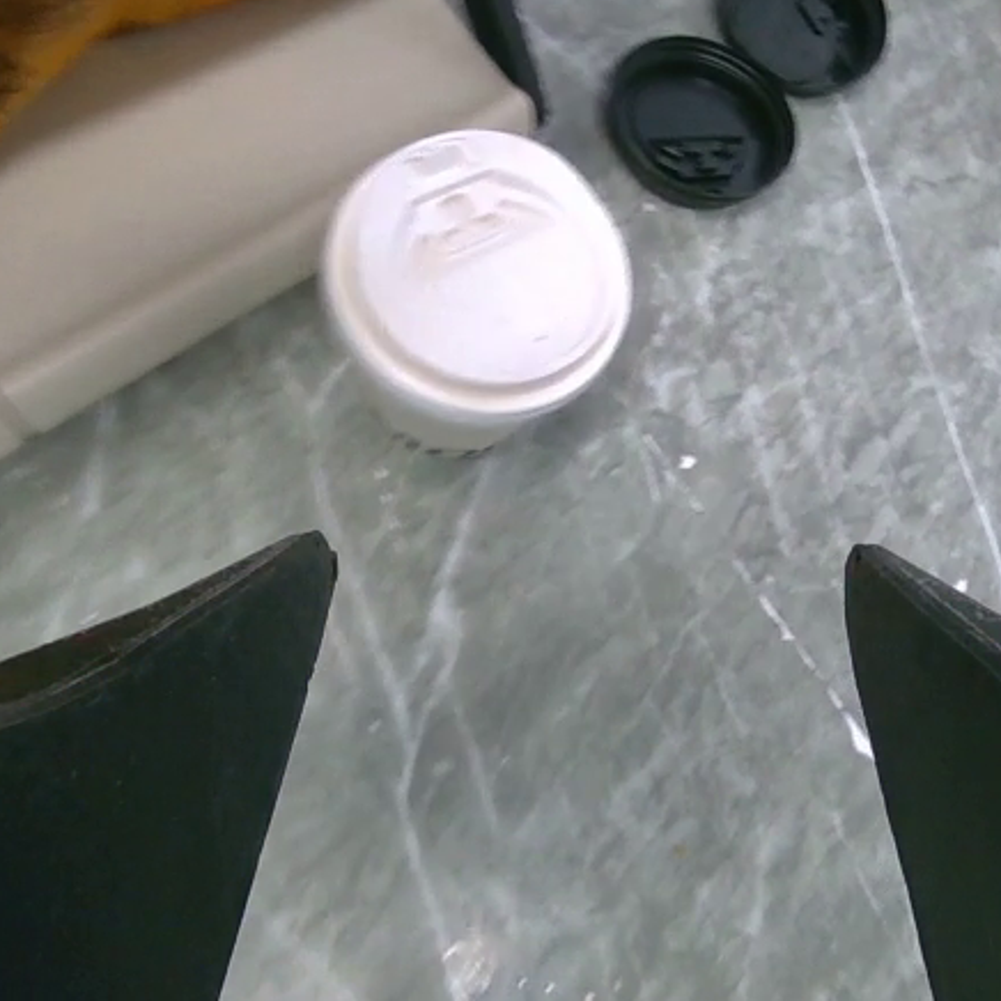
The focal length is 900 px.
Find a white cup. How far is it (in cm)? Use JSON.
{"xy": [476, 276], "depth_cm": 25.8}
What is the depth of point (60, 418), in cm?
31.4
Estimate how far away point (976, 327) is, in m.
0.454
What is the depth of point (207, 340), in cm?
34.4
